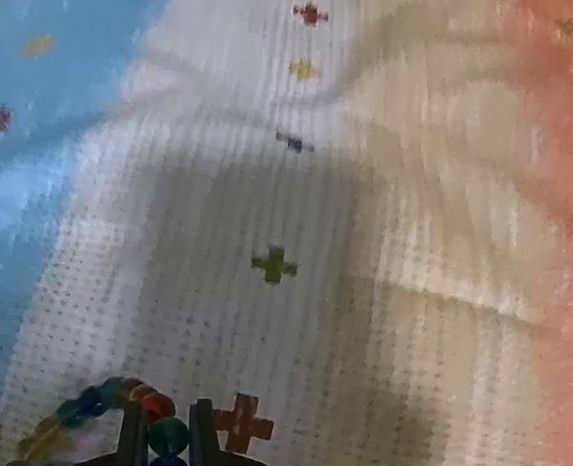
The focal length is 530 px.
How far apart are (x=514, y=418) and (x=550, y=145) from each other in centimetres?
14.3

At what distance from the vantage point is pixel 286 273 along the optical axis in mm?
191

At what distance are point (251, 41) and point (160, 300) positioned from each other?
0.494 feet

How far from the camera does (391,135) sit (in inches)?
9.16

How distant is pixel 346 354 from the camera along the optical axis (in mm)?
179

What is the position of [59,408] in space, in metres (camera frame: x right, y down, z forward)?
(-0.074, 0.058, 0.157)

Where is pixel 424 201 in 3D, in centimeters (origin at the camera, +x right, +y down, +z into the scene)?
(5.7, -1.4, 21.5)

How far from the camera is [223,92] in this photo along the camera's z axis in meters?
0.24

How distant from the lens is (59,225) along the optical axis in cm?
19.3

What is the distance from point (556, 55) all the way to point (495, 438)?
0.24 metres

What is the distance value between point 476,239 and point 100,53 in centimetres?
19.9

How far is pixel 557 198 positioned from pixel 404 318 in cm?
10.9

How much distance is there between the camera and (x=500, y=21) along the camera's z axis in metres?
0.31

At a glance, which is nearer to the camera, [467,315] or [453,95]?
[467,315]

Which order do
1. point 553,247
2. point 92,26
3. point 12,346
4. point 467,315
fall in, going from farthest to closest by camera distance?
1. point 92,26
2. point 553,247
3. point 467,315
4. point 12,346

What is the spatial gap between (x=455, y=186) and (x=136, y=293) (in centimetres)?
14.0

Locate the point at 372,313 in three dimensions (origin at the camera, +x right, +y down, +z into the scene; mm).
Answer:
(31, 28, 188)

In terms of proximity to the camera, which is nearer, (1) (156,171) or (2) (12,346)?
(2) (12,346)

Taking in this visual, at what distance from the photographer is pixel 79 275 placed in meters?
0.18

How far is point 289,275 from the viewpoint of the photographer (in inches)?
7.51

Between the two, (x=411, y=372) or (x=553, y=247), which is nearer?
(x=411, y=372)

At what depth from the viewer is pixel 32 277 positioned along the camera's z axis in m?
0.18

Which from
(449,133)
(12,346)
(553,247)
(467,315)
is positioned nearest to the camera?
(12,346)
